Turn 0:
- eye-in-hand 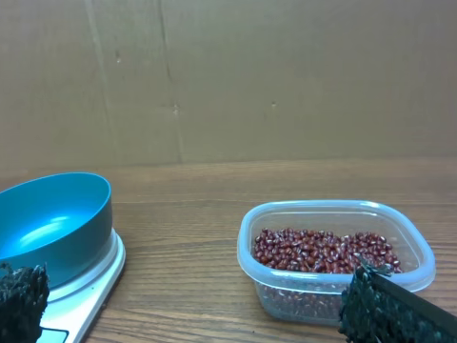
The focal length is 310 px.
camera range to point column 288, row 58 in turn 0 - 21.7 inches
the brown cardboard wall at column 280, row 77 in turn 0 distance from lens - 22.3 inches
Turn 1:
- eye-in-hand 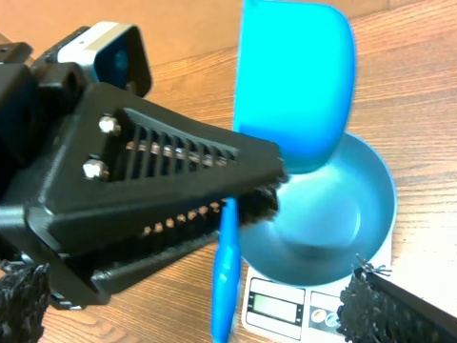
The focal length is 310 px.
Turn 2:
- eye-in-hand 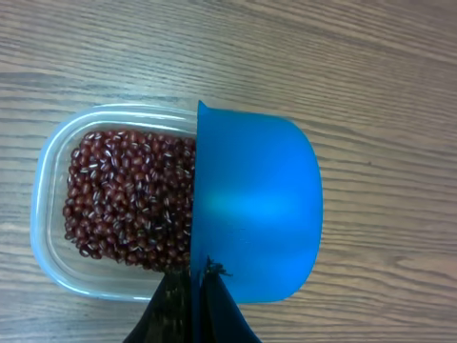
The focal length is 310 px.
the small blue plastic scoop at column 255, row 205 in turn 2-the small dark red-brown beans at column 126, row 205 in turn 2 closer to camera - The small blue plastic scoop
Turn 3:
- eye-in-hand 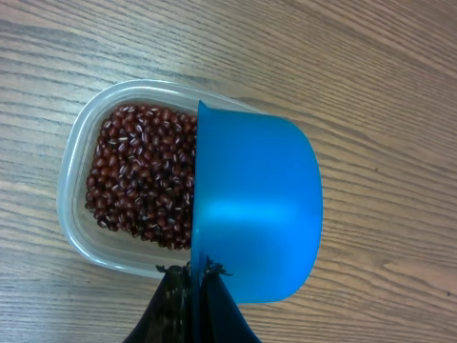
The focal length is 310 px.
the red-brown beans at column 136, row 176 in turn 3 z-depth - 7.7 inches
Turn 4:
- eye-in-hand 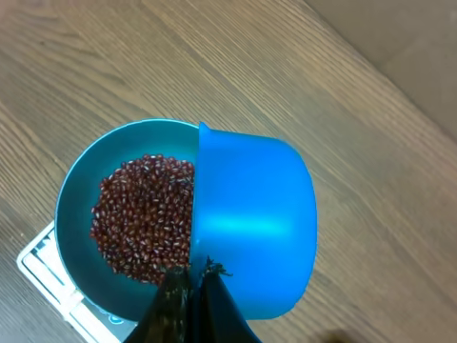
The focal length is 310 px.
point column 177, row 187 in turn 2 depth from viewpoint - 8.3 inches
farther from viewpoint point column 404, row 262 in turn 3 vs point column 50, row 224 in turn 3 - Point column 404, row 262 in turn 3
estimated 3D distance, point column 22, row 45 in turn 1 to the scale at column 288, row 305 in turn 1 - 14.0 inches
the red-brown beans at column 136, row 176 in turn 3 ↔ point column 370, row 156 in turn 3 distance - 9.3 inches
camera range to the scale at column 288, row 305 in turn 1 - 14.3 inches
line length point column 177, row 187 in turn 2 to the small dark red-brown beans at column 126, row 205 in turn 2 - 1.4 inches
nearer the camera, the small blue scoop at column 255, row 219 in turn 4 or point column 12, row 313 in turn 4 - The small blue scoop at column 255, row 219 in turn 4
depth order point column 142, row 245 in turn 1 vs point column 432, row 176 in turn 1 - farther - Point column 432, row 176 in turn 1
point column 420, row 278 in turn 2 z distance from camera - 13.4 inches
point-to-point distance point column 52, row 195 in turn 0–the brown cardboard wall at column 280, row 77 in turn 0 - 16.7 inches
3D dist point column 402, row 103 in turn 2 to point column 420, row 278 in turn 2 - 7.2 inches
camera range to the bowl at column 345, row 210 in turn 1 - 14.1 inches
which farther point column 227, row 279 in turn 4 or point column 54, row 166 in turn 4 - Point column 54, row 166 in turn 4
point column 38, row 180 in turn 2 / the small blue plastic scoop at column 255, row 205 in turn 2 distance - 4.9 inches
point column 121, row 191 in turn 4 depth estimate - 11.6 inches
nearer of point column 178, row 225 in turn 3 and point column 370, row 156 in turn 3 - Point column 178, row 225 in turn 3
